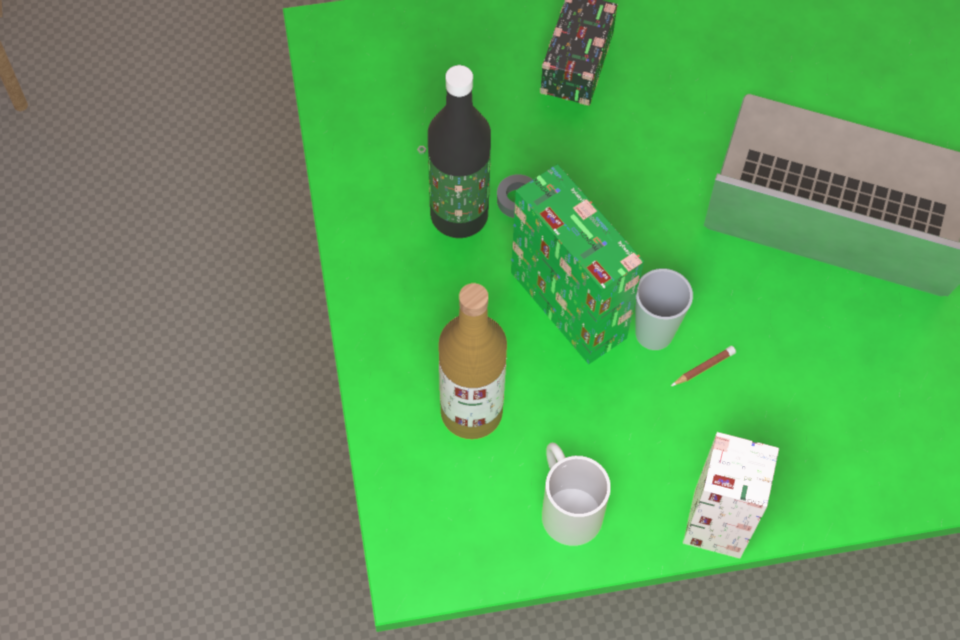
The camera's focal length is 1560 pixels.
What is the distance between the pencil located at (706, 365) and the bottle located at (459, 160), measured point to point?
That's roughly 0.40 meters.
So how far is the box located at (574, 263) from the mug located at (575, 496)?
I'd say 0.28 meters.
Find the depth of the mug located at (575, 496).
Looks like 1.85 meters.
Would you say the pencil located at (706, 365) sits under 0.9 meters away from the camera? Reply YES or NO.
NO
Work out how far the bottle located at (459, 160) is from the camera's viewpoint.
Looks like 1.84 meters.
